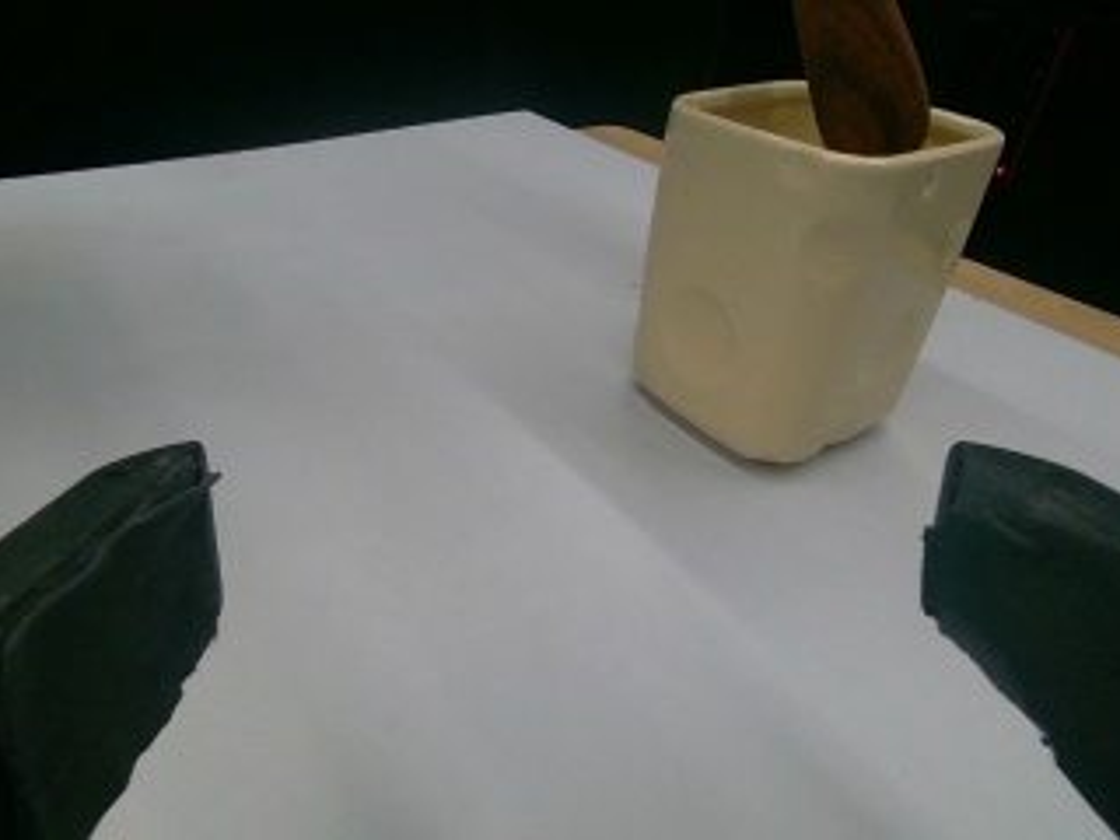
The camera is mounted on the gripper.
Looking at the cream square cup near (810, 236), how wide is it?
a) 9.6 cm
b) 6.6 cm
a

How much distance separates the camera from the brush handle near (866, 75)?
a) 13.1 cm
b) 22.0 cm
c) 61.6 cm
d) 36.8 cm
b

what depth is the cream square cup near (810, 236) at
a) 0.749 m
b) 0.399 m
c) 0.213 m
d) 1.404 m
c

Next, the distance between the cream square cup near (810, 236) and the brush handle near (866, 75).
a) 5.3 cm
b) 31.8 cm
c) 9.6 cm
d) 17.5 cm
a

